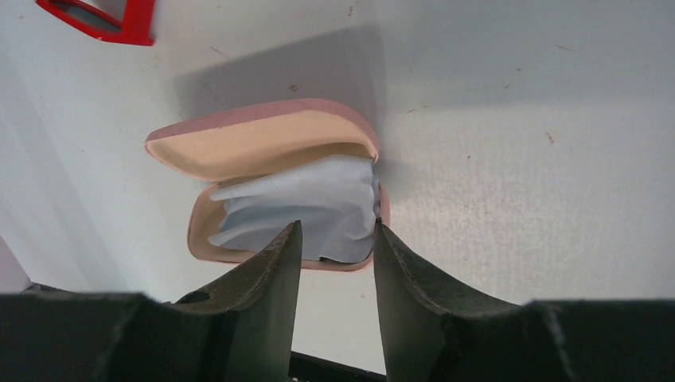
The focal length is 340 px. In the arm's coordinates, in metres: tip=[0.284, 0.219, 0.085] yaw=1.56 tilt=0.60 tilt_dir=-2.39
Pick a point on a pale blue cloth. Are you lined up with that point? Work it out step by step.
Pale blue cloth: at (324, 192)
Where the gripper would land if lowered straight down: (389, 168)
Offset right in the picture ≈ -0.037 m
Offset up in the picture ≈ -0.018 m
Picture right, in the arm's axes = (cos(yaw), sin(yaw)) = (cos(1.56), sin(1.56)) = (0.011, 1.000)
Picture up, in the arm's axes = (-sin(yaw), cos(yaw)) = (-1.000, 0.011)
Move = offset right · picture right + offset up · picture up = -0.037 · (0.011, 1.000) + (-0.018) · (-1.000, 0.011) = (0.018, -0.037) m
Goal = tip + move = (0.284, 0.219) + (0.018, -0.037) = (0.302, 0.182) m
Length of the move = √(0.018² + (-0.037)²) = 0.041 m
Lined up (within 0.02 m)? 0.041 ≥ 0.02, so no
